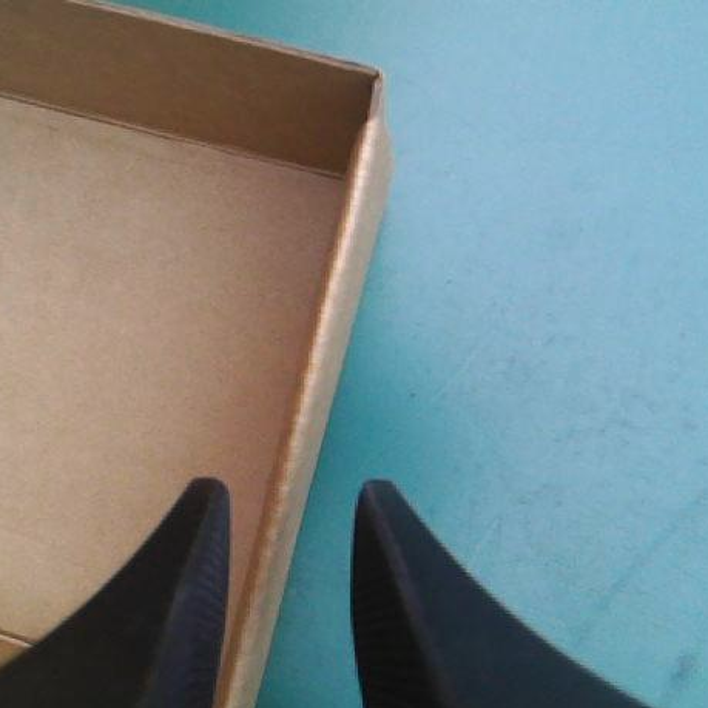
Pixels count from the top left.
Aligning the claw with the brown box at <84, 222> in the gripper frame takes 70 millimetres to the left and 16 millimetres up.
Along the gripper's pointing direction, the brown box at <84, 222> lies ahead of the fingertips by 157 millimetres.
